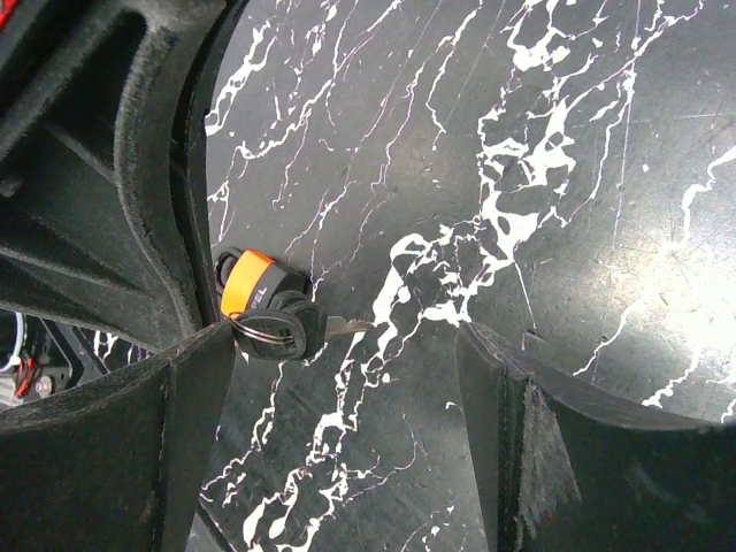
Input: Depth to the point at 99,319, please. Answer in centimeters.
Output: Around 13.6 centimeters
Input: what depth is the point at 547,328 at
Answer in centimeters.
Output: Around 19.4 centimeters
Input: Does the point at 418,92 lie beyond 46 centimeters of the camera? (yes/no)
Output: No
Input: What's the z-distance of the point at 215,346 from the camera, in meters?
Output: Around 0.127 meters
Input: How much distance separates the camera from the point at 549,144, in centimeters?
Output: Around 20.3 centimeters
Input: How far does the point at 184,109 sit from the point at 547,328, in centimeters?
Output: Around 16.2 centimeters
